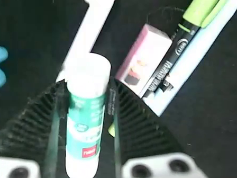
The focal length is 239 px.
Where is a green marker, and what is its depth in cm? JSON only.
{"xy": [203, 5], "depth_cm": 14.2}
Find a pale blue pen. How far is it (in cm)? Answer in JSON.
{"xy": [209, 42], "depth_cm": 15.2}
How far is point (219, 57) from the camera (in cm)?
16.5
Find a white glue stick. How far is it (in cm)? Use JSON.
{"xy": [86, 126], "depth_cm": 12.9}
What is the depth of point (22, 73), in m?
0.177
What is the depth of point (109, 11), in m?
0.155
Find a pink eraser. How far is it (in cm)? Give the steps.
Location: (142, 57)
Opposite edges: (130, 51), (156, 66)
Apparent size = √((156 - 130)² + (66 - 51)²) = 30 px
Actual size ≈ 2.0 cm
Distance from the camera = focal length × actual size / apparent size = 239 × 2.0 / 30 = 15.9 cm
